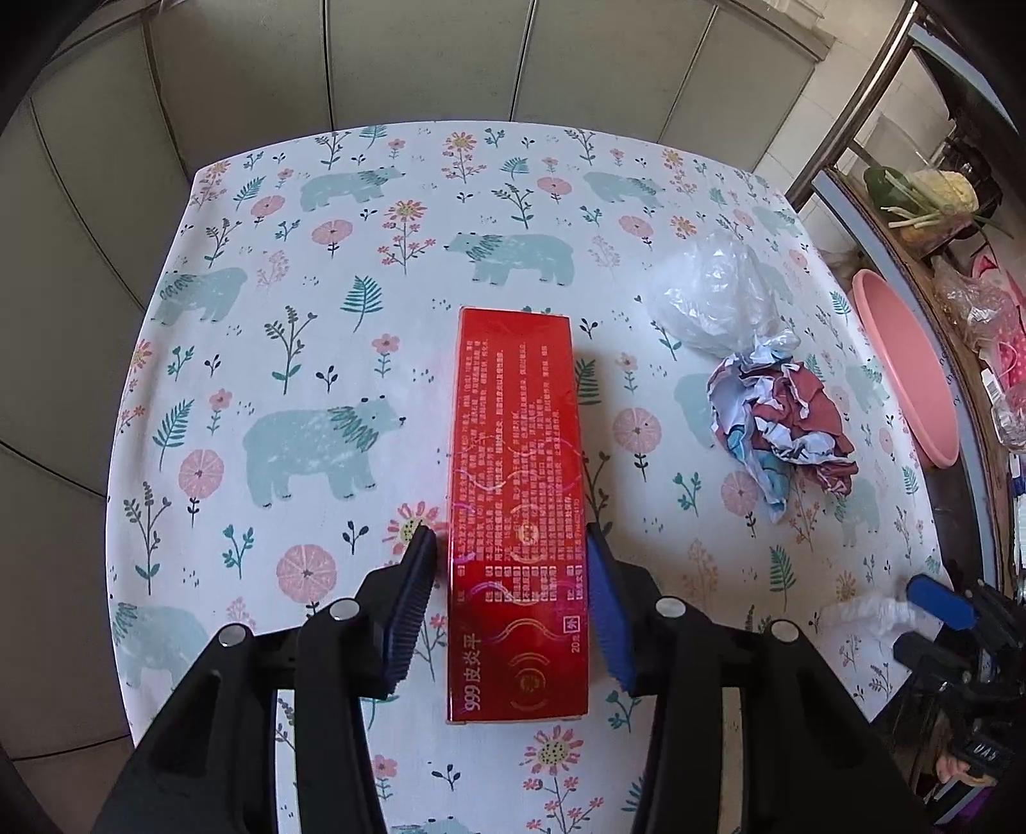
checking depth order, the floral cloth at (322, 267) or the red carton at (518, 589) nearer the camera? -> red carton
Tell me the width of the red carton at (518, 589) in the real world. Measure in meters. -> 0.039
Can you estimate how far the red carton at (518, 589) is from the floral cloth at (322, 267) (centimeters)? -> 16.7
